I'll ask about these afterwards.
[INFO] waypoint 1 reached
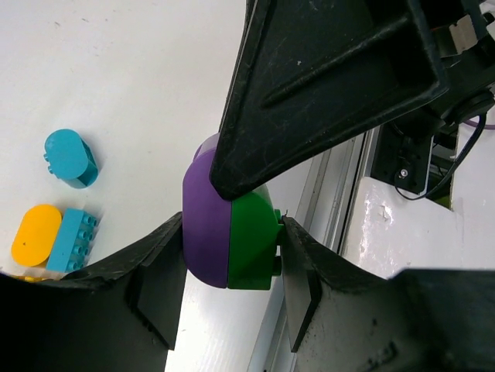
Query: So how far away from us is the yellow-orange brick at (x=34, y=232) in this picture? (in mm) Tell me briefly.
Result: Depth: 300 mm.
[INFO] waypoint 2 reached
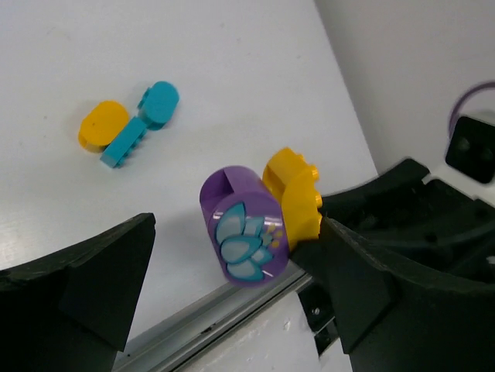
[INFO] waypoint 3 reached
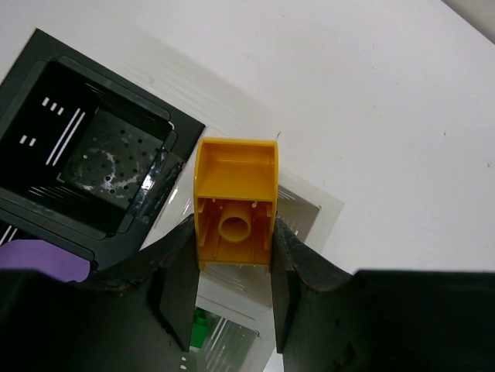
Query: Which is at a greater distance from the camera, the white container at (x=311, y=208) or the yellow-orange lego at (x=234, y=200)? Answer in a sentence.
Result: The white container is the more distant one.
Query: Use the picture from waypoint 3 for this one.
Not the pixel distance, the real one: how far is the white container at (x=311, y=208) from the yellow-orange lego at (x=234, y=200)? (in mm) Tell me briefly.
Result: Close to 91 mm.
